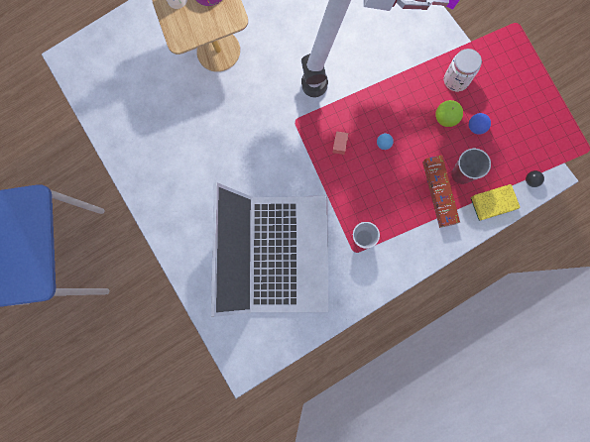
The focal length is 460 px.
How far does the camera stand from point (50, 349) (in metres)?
2.125

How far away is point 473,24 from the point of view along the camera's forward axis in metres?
2.205

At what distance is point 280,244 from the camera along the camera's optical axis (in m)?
1.211

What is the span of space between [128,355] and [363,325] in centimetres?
106.3

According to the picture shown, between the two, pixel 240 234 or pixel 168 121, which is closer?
pixel 240 234

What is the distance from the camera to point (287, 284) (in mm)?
1194

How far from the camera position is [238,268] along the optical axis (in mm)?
1140

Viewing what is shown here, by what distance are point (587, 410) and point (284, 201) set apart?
0.780 m

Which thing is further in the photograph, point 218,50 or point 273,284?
point 218,50

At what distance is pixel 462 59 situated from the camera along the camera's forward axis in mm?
1146

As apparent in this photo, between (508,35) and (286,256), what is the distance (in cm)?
84.9

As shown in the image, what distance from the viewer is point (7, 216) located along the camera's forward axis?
1745 mm

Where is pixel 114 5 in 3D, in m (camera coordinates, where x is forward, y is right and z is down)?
(2.357, -0.920, -1.099)

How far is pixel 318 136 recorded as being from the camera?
1.258 m

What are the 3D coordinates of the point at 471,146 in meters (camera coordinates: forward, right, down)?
(1.225, 0.465, -0.197)

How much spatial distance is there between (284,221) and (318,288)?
19.6 cm

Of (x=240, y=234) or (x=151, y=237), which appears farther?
(x=151, y=237)
